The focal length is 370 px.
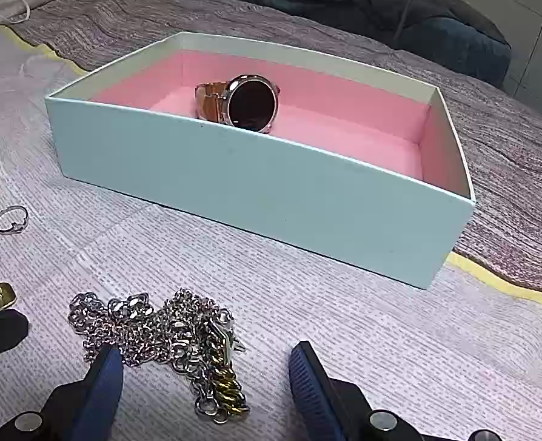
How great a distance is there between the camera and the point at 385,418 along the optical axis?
7.5 centimetres

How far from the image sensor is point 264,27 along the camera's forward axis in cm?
44.3

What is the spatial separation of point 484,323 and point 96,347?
0.16 metres

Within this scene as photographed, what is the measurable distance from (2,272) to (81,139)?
2.92 inches

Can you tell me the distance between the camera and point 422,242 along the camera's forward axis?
0.14m

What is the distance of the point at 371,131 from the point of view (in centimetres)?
26.3

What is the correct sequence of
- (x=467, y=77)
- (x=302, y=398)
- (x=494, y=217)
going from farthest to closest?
(x=467, y=77), (x=494, y=217), (x=302, y=398)

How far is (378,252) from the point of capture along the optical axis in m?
0.15

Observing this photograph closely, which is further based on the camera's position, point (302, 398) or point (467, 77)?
point (467, 77)

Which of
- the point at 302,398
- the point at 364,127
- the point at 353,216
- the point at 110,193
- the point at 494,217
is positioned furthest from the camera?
the point at 364,127

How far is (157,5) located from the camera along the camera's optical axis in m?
0.47

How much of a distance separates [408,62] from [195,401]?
46.9cm

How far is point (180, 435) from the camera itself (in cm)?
9.6

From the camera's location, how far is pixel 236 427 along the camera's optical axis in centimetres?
10.1

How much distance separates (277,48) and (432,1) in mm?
837

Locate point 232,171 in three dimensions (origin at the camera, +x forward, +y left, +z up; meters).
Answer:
(0.149, 0.015, 0.020)

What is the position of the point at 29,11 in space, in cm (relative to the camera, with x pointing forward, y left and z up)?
(40.2, 33.6, 32.5)

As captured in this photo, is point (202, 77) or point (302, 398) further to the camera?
point (202, 77)

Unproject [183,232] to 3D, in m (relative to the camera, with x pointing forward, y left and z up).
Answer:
(0.163, 0.039, -0.005)

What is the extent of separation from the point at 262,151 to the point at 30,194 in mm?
123

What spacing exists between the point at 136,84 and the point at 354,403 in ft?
0.73

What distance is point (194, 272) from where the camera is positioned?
14.5 centimetres

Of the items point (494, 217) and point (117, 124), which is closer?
point (117, 124)
